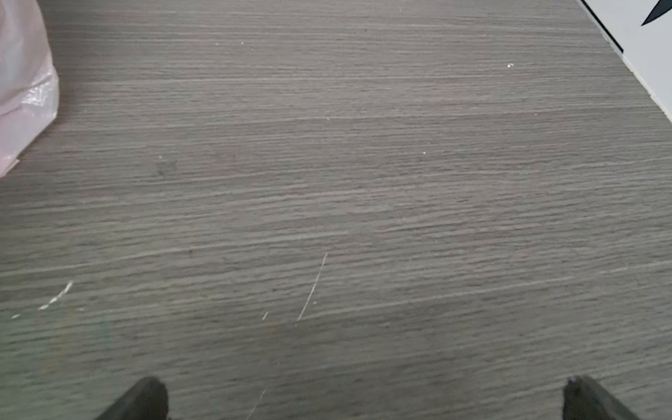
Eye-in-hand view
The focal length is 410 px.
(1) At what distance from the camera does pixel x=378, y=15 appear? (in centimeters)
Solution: About 27.9 centimeters.
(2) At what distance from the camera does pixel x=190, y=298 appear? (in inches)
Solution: It's about 6.5 inches away.
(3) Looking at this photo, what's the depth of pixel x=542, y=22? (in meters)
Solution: Approximately 0.294 meters.
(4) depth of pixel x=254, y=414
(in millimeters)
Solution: 149 millimeters.
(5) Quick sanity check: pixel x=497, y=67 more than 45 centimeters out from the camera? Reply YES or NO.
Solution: NO
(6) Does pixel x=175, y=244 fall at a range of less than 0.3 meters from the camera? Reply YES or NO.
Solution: YES
